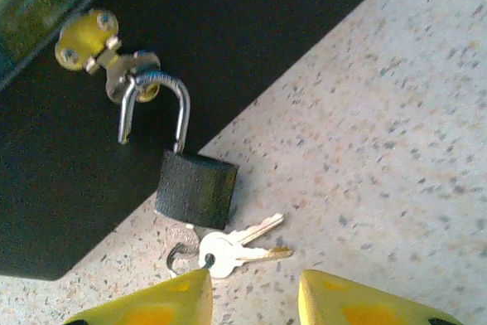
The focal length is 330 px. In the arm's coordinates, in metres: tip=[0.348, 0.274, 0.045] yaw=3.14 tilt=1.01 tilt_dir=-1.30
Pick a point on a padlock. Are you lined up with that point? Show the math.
Padlock: pixel (196, 183)
Going straight down, the gripper lands at: (290, 298)
Gap right in the image ~ -0.028 m
Gap up in the image ~ 0.042 m
Image right, in the arm's axes = (cos(yaw), sin(yaw)) = (cos(3.14), sin(3.14)) = (-1.000, 0.002)
Image up, in the arm's axes = (-sin(yaw), cos(yaw)) = (-0.002, -1.000)
Move = gap right * image right + gap up * image up = -0.028 * (-1.000, 0.002) + 0.042 * (-0.002, -1.000) = (0.028, -0.042) m
New position = tip + move = (0.348, 0.274) + (0.028, -0.042) = (0.376, 0.232) m
Length of the move = sqrt(0.028**2 + (-0.042)**2) = 0.050 m
Lined up (within 0.02 m)? 0.050 >= 0.02, so no
